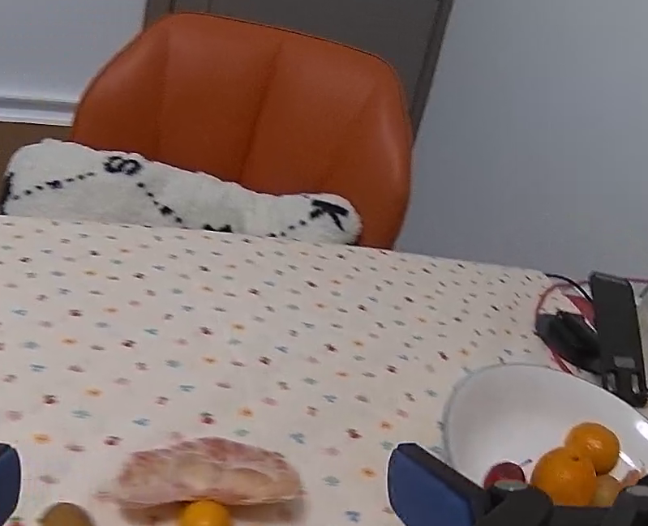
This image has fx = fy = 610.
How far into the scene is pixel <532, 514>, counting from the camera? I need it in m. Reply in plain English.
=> The camera sees pixel <532, 514> at a depth of 0.089 m.
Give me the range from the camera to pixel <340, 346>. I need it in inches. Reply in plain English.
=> Seen from the camera, pixel <340, 346> lies at a depth of 17.0 in.
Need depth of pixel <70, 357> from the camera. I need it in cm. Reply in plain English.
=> Measured from the camera, pixel <70, 357> is 33.8 cm away.
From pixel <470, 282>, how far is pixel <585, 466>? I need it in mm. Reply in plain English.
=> Pixel <585, 466> lies at a distance from pixel <470, 282> of about 293 mm.
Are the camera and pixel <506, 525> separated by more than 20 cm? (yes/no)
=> no
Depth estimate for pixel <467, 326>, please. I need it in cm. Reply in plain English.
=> Measured from the camera, pixel <467, 326> is 50.7 cm away.
